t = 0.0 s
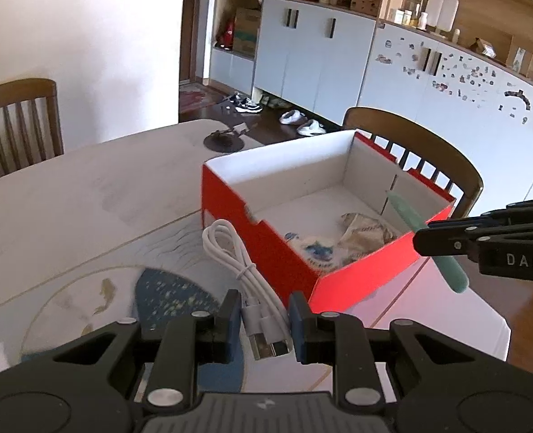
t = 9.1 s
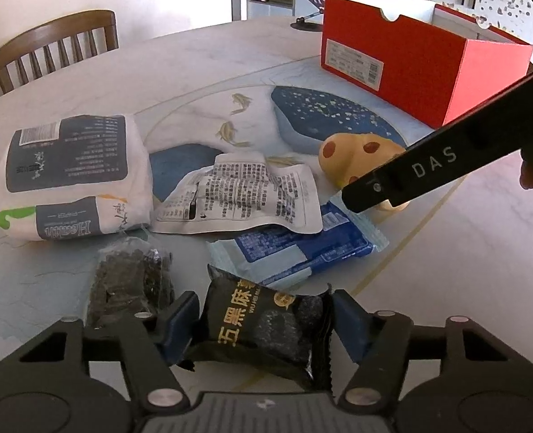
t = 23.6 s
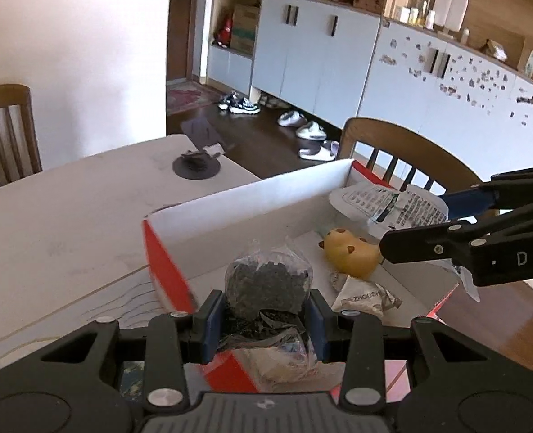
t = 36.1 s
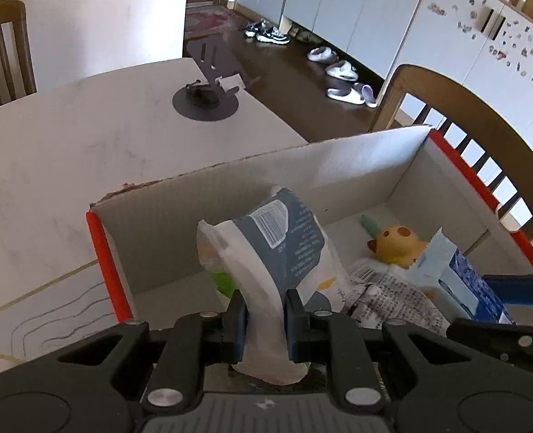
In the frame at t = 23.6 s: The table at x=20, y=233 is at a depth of 38.1 cm.
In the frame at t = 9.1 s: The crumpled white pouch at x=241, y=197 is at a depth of 20.8 cm.
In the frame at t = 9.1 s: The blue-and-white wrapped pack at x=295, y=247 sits 18.9 cm from the camera.
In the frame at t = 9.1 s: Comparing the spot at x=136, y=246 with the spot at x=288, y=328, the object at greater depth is the spot at x=136, y=246.
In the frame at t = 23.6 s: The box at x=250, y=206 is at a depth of 36.7 cm.
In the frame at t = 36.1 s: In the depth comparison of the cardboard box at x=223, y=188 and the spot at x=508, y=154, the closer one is the cardboard box at x=223, y=188.
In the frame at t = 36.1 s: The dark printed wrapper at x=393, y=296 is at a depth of 22.3 cm.
